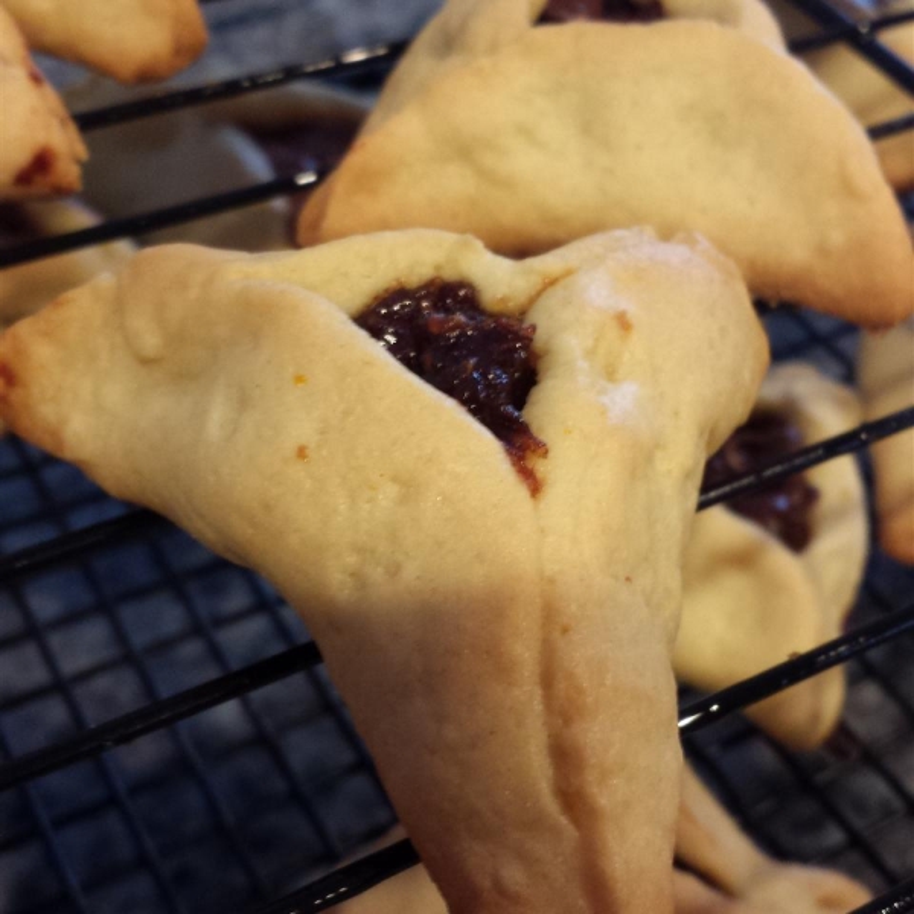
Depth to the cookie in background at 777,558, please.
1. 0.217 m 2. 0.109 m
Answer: 1
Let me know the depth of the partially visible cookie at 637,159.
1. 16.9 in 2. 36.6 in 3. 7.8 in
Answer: 3
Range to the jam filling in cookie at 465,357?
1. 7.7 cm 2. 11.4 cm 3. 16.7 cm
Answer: 3
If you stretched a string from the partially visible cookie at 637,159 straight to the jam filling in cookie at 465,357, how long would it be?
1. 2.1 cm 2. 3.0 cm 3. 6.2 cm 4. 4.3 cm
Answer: 4
